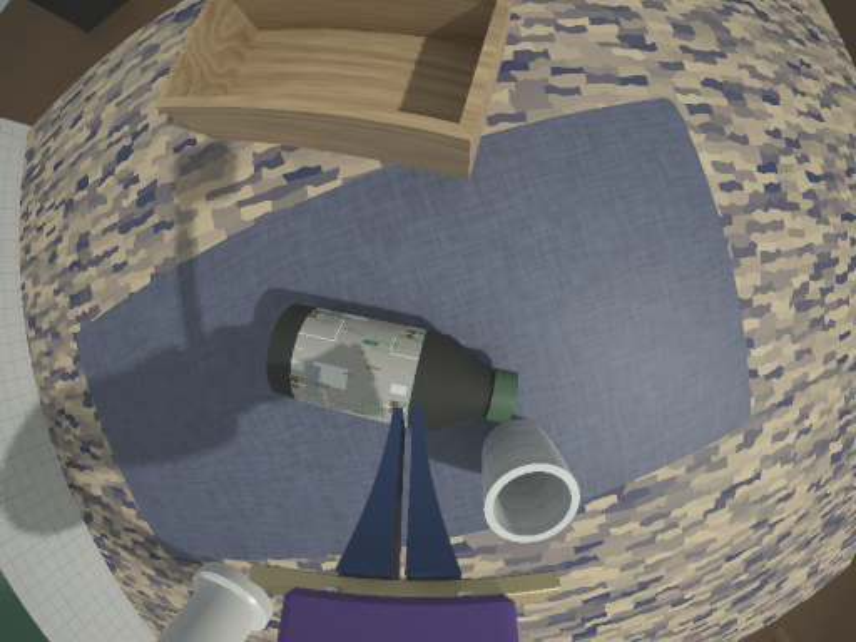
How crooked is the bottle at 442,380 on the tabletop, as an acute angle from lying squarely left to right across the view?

around 11°

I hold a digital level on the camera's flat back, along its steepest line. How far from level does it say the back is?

around 8°

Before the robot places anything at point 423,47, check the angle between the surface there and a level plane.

around 1°

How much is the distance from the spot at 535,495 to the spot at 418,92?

around 26.9 centimeters

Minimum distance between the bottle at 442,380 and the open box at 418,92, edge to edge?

around 9.5 centimeters

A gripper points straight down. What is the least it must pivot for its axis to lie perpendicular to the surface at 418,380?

around 15°

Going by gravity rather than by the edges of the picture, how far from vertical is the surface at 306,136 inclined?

around 0°

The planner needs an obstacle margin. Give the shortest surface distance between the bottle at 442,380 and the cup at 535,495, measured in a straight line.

around 1.1 centimeters

